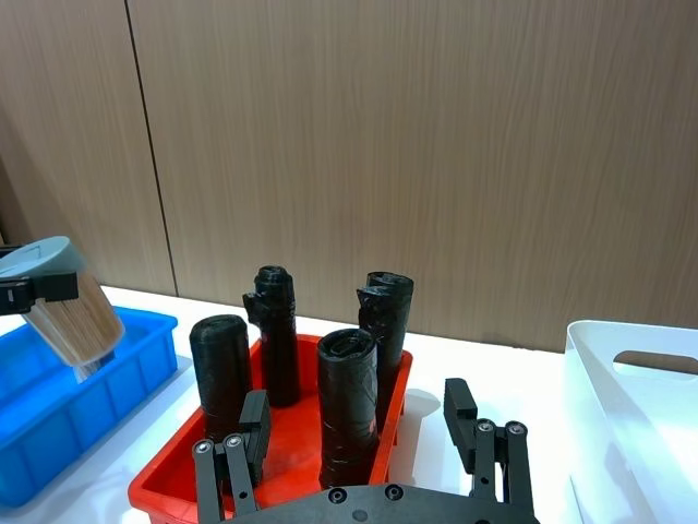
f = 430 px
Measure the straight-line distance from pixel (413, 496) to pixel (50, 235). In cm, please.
Looks like 90.8 centimeters.
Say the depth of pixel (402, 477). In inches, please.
The camera is 15.8 inches from pixel (402, 477).
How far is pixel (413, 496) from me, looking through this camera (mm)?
The depth is 106 millimeters.
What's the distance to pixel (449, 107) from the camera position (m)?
Depth: 0.519 meters.
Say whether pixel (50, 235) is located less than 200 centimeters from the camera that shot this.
Yep.
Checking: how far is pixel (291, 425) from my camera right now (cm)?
The camera is 46.0 centimeters from pixel (291, 425).
